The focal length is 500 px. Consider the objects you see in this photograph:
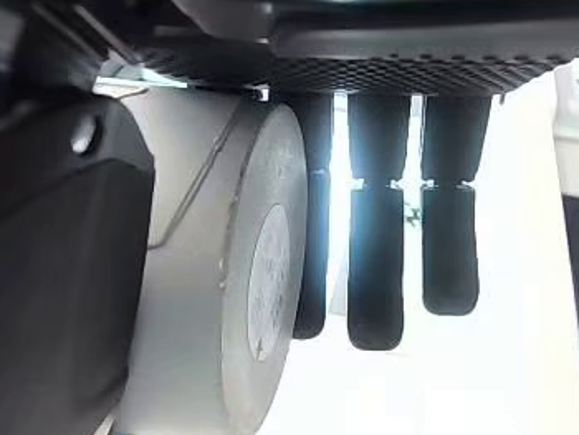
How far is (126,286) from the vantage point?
8.0 cm

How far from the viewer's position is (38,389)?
0.067m

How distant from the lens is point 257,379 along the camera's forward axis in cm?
10.2

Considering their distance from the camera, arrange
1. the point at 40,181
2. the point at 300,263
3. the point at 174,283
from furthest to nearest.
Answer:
the point at 300,263 > the point at 174,283 > the point at 40,181

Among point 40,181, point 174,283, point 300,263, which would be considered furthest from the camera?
point 300,263

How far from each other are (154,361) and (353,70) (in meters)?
0.058

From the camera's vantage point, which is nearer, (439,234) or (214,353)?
(214,353)

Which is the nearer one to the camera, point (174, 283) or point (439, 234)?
point (174, 283)

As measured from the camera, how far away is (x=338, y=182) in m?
0.144

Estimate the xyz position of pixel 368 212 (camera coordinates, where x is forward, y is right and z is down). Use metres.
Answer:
(0.140, 0.022, -0.001)

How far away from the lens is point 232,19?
6.2 cm

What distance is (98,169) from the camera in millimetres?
69

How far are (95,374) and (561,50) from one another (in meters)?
0.078

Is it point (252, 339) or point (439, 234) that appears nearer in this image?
point (252, 339)

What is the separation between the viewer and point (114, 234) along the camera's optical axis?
75 millimetres

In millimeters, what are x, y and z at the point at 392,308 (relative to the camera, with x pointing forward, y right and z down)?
(144, 30, 26)

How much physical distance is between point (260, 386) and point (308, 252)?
0.144ft

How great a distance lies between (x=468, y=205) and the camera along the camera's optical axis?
0.136 m

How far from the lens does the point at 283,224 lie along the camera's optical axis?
111 mm

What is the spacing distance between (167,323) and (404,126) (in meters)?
0.073

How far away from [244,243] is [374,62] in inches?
1.52

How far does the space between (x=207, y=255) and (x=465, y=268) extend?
85 millimetres

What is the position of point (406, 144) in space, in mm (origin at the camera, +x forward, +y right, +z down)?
(129, 31, -19)
